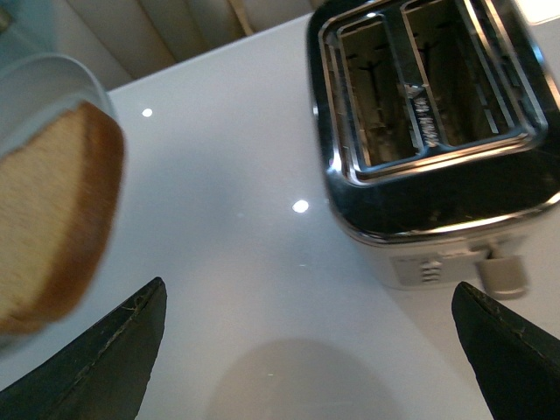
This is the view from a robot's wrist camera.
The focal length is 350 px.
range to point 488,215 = 20 centimeters
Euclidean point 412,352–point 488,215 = 21 centimeters
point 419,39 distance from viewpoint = 31 centimeters
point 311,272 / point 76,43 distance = 79 centimeters
